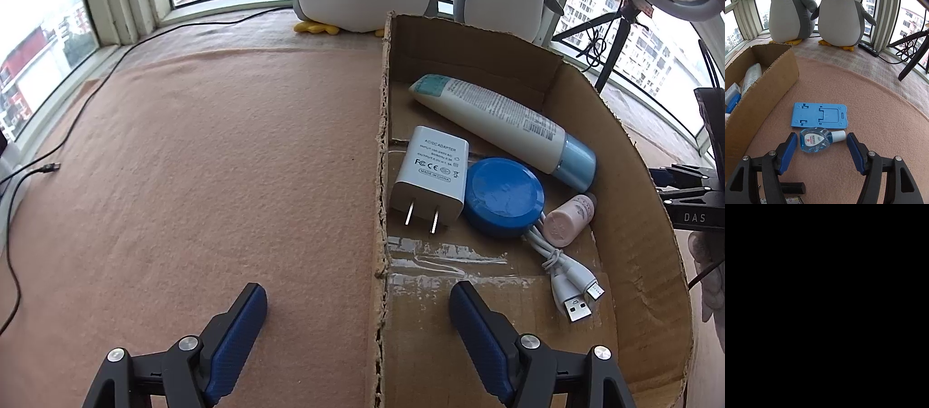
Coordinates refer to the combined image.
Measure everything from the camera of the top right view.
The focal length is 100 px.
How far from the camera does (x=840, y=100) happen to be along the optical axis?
0.484 feet

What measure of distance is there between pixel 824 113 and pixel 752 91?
0.10 m

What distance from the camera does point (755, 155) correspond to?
9.8 cm

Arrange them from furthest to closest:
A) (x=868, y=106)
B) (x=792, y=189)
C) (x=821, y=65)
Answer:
(x=821, y=65) → (x=868, y=106) → (x=792, y=189)

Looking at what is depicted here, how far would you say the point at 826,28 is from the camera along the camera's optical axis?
19.7cm

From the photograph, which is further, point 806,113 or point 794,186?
point 806,113

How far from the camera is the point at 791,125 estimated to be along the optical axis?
0.12m

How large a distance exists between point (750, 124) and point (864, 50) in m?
0.32

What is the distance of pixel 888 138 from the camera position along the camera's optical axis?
0.380 feet

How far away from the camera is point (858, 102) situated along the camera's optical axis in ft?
0.48

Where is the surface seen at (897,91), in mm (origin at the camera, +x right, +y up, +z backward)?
(152, 25, -166)

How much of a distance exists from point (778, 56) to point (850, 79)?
139mm

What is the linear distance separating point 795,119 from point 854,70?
0.489 feet

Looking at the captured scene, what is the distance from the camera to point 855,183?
8.6 cm

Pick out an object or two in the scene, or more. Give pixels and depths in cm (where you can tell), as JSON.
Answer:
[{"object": "small clear blue bottle", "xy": [815, 141]}, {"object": "black tripod", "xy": [918, 51]}, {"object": "patterned lighter", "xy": [790, 199]}, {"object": "power strip", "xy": [868, 48], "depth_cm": 23.3}, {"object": "cardboard box", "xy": [758, 100], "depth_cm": 9.6}, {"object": "black cylinder", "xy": [792, 187], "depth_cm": 7.2}]

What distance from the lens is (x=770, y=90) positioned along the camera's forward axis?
0.11m

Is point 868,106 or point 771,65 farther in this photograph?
point 868,106

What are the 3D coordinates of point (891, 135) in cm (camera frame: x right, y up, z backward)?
(10.0, -4.9, -11.8)
